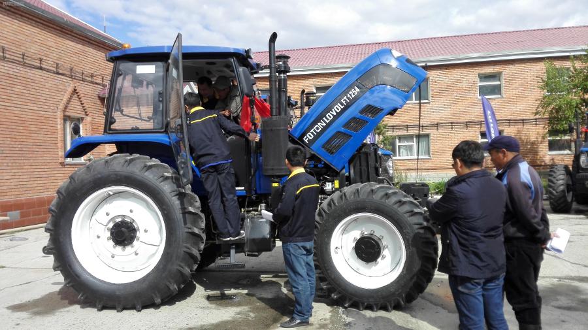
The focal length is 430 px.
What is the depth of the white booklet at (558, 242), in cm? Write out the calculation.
Edge pixels: (563, 229), (554, 252)
True span: about 18.9 cm
Apparent span = sqrt((563 - 554)^2 + (252 - 229)^2) = 25 px
Distance from the camera = focal length * true span / apparent span = 430 * 18.9 / 25 = 325.1 cm
